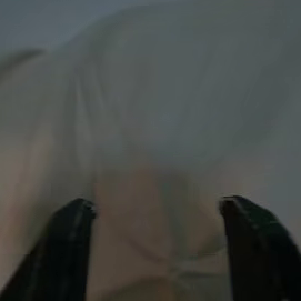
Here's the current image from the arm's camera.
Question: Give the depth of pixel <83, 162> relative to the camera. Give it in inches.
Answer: 5.3 in

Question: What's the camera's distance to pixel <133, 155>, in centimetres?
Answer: 13.6 cm

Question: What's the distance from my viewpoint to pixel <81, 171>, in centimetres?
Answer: 13.3 cm

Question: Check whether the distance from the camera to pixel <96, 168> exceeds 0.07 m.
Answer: Yes

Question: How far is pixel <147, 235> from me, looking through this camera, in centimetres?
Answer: 13.1 cm

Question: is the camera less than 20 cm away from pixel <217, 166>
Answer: Yes

